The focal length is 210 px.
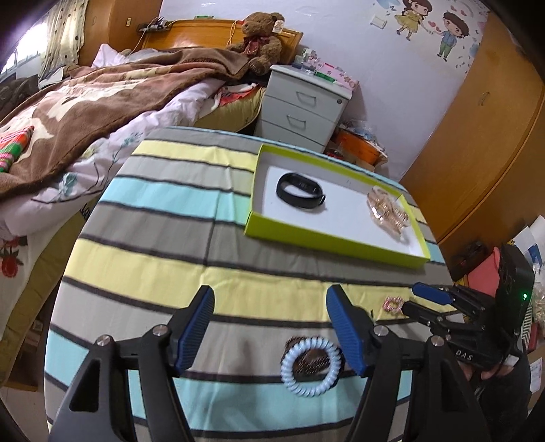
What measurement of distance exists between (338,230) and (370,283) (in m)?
0.082

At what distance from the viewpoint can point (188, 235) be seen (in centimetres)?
20.3

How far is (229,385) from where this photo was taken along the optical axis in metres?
0.131

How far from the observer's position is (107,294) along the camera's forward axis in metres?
0.140

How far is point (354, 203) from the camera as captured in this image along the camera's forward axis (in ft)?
1.050

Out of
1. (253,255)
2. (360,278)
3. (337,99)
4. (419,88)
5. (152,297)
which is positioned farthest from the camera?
(419,88)

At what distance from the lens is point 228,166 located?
11.34 inches

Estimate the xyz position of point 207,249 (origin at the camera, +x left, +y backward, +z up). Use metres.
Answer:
(0.061, -0.200, -0.015)

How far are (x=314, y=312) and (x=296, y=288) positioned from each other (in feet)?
0.100

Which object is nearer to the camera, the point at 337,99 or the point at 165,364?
the point at 165,364

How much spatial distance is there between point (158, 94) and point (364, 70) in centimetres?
120.4

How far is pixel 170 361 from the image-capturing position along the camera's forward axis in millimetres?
61

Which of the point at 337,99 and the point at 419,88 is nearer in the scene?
the point at 337,99

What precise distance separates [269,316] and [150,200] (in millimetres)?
183

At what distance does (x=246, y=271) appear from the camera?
19.8 centimetres

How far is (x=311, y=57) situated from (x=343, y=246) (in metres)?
1.263

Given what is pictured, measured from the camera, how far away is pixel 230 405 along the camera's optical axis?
0.121 metres

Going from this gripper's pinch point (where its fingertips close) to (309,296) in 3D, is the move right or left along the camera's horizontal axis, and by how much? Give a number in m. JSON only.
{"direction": "right", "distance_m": 0.040}

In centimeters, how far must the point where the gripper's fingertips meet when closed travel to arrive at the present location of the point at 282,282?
7.4

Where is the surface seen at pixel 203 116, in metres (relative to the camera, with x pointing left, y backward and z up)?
(0.239, -0.650, 0.429)

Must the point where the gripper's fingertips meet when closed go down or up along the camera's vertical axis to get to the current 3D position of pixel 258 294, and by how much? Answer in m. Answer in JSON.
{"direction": "down", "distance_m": 0.021}

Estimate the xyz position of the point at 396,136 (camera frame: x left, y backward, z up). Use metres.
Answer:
(-0.878, -1.134, 0.674)

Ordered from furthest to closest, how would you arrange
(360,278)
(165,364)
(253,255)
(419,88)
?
(419,88), (360,278), (253,255), (165,364)

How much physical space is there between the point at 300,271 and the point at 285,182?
13.8 centimetres

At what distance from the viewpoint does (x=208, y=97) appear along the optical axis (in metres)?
0.671

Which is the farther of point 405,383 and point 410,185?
point 410,185

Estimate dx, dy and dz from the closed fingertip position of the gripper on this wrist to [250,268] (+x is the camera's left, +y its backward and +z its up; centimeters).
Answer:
(1.9, -7.1, 0.2)
